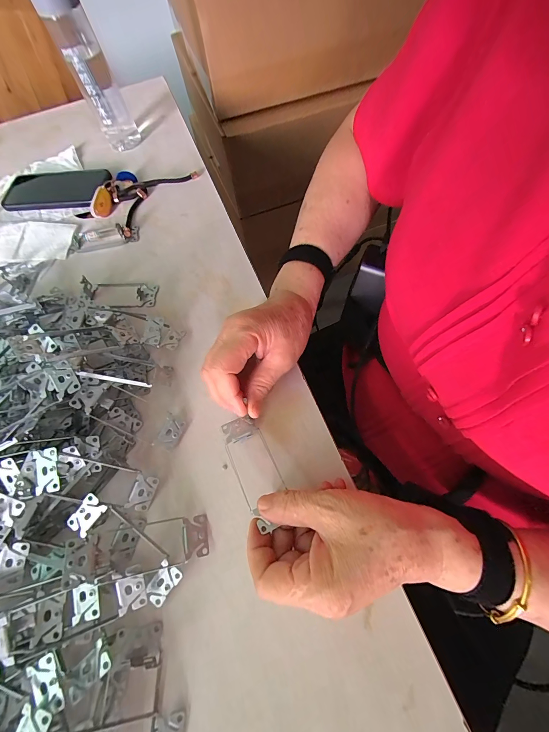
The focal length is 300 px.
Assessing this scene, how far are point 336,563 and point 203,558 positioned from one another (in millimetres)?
127

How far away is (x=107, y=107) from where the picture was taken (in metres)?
0.475

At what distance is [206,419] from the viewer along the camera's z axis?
31.4 cm

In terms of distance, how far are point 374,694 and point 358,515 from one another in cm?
13.8

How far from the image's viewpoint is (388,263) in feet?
0.870

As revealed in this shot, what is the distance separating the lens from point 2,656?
20.3 cm

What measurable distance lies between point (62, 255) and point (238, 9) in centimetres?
53.6

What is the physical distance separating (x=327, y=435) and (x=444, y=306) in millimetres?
158

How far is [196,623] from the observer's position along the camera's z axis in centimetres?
24.5

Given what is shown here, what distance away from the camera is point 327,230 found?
0.323 m

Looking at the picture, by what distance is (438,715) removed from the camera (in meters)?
0.212

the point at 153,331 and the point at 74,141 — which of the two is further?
the point at 74,141

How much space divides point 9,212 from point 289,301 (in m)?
0.492

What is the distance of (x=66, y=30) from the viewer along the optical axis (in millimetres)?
400

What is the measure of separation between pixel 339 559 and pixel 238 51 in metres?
0.834

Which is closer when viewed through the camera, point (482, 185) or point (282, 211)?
point (482, 185)

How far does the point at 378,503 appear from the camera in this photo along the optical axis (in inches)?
8.36

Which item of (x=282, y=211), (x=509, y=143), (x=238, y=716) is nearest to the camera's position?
(x=509, y=143)

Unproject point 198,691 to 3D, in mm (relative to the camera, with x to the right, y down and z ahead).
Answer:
(-58, 248, 228)

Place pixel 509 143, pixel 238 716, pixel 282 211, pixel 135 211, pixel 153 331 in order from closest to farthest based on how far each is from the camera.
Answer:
1. pixel 509 143
2. pixel 238 716
3. pixel 153 331
4. pixel 135 211
5. pixel 282 211

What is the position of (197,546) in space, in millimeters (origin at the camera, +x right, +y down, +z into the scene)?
(-67, 157, 261)

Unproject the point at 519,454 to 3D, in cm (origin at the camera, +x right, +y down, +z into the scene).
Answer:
(16.1, 5.8, 19.7)
